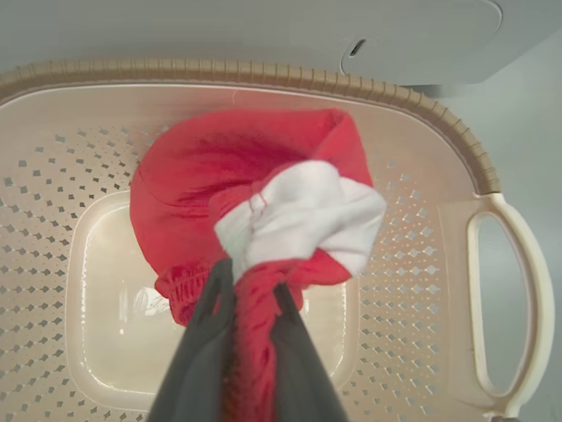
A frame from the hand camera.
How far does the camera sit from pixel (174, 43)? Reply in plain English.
Pixel (174, 43) sits about 220 millimeters away.
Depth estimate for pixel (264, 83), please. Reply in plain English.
About 171 millimeters from the camera.
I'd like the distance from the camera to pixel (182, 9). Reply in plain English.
It's roughly 196 millimeters from the lens.
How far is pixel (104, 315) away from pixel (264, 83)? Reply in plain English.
Around 201 millimeters.
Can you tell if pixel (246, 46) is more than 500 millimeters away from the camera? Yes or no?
No
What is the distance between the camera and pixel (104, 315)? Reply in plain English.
I'd say 247 millimeters.
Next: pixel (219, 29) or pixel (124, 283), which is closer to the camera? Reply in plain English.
Pixel (219, 29), by the look of it.
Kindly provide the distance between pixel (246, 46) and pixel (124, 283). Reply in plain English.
They're about 192 millimeters apart.
